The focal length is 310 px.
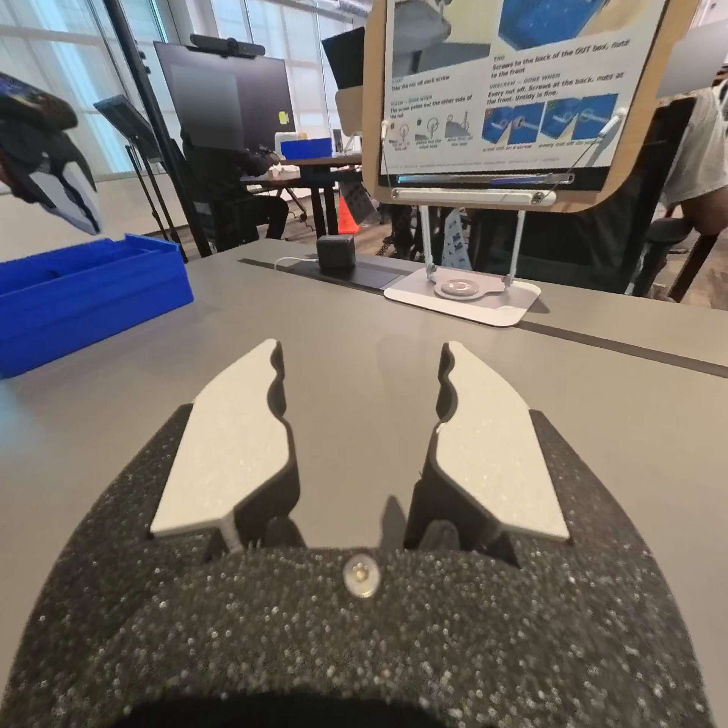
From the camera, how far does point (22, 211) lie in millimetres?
3444

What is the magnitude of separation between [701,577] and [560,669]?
0.802 ft

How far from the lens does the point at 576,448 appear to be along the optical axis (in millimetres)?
263

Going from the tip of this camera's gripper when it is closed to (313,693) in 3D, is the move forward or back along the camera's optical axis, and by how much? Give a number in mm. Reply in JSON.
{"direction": "back", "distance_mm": 105}

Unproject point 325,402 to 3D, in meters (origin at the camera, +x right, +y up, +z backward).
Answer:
(-0.042, -0.042, -0.331)

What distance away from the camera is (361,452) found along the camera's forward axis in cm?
27.6

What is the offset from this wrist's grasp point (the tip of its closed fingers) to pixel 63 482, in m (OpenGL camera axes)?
(-0.268, -0.115, -0.129)

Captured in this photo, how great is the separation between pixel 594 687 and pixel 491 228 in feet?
3.966

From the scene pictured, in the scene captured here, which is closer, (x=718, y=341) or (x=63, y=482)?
(x=63, y=482)

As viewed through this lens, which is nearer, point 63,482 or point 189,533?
point 189,533

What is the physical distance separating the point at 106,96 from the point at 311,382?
18.672ft

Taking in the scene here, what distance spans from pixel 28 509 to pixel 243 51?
506.9 centimetres

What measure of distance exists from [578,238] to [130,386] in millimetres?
1129

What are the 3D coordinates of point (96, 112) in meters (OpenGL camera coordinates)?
(-3.296, 3.104, -3.763)

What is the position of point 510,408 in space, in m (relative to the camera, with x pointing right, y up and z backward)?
(0.043, -0.013, -0.090)

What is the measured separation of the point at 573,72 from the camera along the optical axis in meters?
0.305

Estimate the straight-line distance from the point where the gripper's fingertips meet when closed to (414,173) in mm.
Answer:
392

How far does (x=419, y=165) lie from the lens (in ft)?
1.384

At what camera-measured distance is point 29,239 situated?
352.8 centimetres

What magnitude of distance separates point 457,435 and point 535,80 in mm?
430

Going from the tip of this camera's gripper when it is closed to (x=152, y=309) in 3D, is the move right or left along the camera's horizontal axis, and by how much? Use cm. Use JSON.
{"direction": "left", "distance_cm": 36.1}

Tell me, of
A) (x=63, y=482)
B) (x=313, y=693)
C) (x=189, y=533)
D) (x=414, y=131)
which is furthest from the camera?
(x=414, y=131)

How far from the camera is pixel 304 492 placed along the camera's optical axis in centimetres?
24.7

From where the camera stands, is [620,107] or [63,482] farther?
[620,107]

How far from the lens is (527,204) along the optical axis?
1.179 ft

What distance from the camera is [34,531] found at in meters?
0.238

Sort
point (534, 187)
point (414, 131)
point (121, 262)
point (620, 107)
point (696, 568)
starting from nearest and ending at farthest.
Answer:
1. point (696, 568)
2. point (620, 107)
3. point (534, 187)
4. point (414, 131)
5. point (121, 262)
